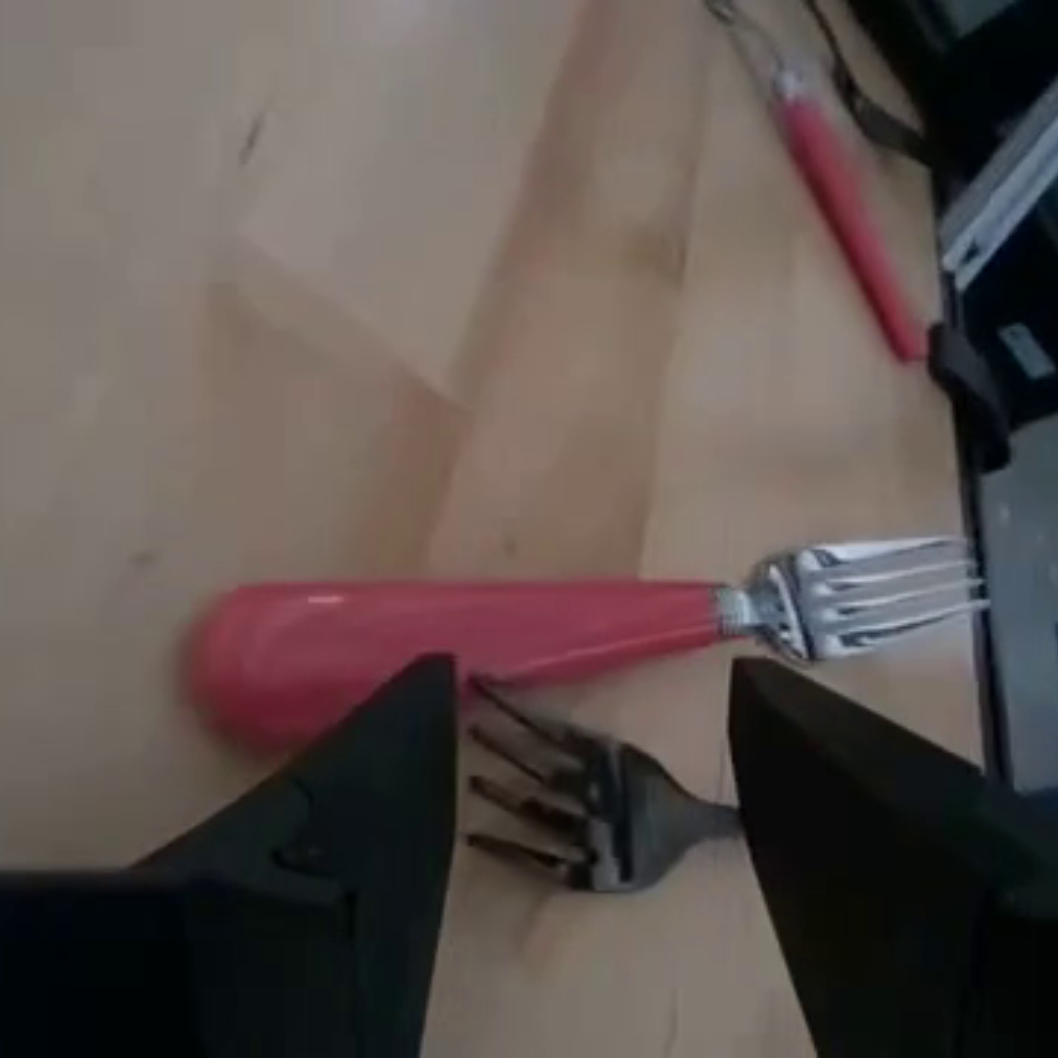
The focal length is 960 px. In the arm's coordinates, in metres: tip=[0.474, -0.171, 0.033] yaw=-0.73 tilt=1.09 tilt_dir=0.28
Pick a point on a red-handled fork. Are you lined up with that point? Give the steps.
Red-handled fork: at (551, 621)
Going straight down, the gripper lands at: (401, 768)
Error right in the picture ≈ 0.021 m
Error up in the picture ≈ 0.026 m
Picture right, in the arm's axes = (cos(yaw), sin(yaw)) = (cos(-0.73), sin(-0.73)) = (0.745, -0.667)
Picture up, in the arm's axes = (-sin(yaw), cos(yaw)) = (0.667, 0.745)
Move = error right × picture right + error up × picture up = 0.021 × (0.745, -0.667) + 0.026 × (0.667, 0.745) = (0.033, 0.005) m
Goal = tip + move = (0.474, -0.171) + (0.033, 0.005) = (0.507, -0.166) m
Length of the move = √(0.033² + 0.005²) = 0.033 m
Lined up (within 0.02 m)? 0.033 ≥ 0.02, so no
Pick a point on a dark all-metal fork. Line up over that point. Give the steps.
Dark all-metal fork: at (565, 809)
Going straight down, the gripper lands at: (401, 768)
Error right in the picture ≈ 0.030 m
Error up in the picture ≈ -0.002 m
Picture right, in the arm's axes = (cos(yaw), sin(yaw)) = (cos(-0.73), sin(-0.73)) = (0.745, -0.667)
Picture up, in the arm's axes = (-sin(yaw), cos(yaw)) = (0.667, 0.745)
Move = error right × picture right + error up × picture up = 0.030 × (0.745, -0.667) + (-0.002) × (0.667, 0.745) = (0.021, -0.021) m
Goal = tip + move = (0.474, -0.171) + (0.021, -0.021) = (0.495, -0.192) m
Length of the move = √(0.021² + (-0.021)²) = 0.030 m
Lined up before the move (within 0.02 m)? 0.030 ≥ 0.02, so no
